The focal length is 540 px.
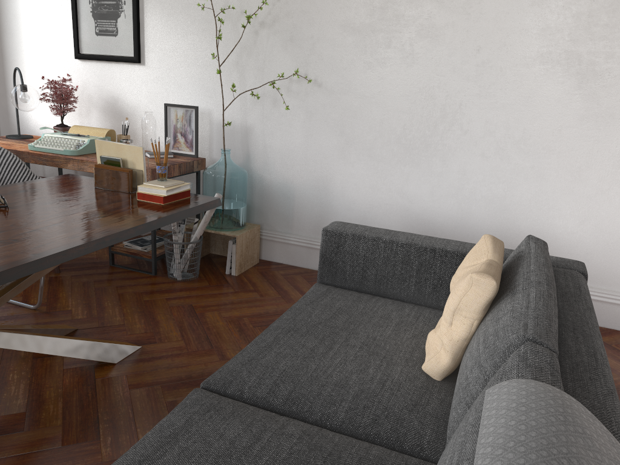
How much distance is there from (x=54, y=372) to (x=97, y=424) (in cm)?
49

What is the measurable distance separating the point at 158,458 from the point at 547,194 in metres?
2.79

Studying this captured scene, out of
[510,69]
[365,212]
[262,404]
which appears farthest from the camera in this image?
[365,212]

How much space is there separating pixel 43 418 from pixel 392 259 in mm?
1662

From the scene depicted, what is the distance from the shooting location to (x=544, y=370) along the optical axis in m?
1.22

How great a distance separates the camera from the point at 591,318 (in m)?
1.84

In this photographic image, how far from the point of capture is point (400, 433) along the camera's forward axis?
1.62 m

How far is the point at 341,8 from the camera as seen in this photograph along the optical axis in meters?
3.48

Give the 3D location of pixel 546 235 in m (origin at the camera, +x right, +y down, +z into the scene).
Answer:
(1.48, -0.06, 3.37)

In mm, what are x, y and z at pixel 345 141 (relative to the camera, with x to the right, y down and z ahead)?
(244, -709, 3700)

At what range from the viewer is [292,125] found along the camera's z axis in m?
3.82

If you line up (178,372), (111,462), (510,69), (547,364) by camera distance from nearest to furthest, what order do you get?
1. (547,364)
2. (111,462)
3. (178,372)
4. (510,69)

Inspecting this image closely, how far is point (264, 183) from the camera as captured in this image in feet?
13.2

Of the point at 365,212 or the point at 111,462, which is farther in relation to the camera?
the point at 365,212

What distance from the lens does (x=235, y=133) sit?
4003 mm

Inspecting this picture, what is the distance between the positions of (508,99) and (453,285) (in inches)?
66.0

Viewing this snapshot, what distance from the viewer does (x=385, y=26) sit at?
3.41 metres

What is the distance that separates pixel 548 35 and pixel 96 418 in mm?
3079

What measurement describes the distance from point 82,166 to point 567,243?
318 centimetres

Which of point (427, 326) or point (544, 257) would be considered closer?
point (544, 257)

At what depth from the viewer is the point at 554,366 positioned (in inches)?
49.4

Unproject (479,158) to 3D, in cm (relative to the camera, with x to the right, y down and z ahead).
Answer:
(108, -54, 340)
